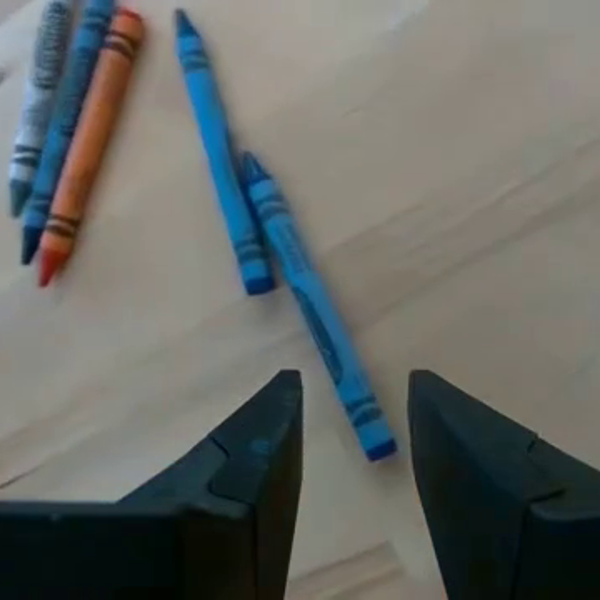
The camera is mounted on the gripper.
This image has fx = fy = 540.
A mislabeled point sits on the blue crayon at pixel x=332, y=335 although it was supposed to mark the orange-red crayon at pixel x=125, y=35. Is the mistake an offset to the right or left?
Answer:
right
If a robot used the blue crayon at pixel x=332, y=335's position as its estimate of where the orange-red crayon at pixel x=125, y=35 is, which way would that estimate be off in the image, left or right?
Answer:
right
